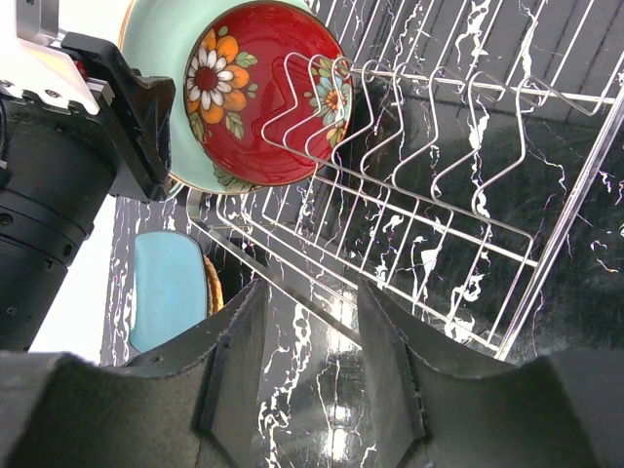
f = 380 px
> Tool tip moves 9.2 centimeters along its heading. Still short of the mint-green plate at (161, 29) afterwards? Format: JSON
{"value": true}
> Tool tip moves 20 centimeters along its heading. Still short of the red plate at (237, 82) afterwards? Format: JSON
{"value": true}
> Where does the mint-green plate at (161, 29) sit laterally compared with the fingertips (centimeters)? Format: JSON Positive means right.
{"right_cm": -11.6}
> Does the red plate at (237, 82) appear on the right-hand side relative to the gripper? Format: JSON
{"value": false}
